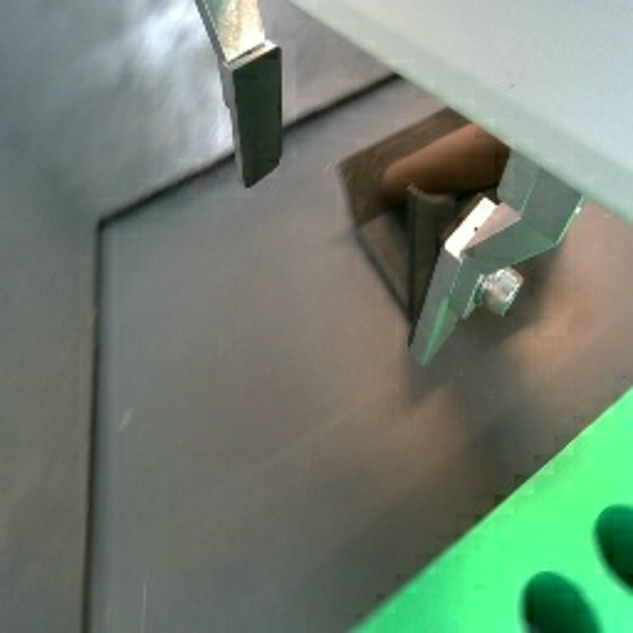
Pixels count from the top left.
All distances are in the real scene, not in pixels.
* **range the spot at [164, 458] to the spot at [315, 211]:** 18.5 cm
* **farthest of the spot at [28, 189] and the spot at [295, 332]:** the spot at [28, 189]
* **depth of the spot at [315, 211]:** 32.4 cm
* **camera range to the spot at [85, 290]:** 30.6 cm
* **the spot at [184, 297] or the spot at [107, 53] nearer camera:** the spot at [184, 297]
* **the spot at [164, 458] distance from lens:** 23.1 cm
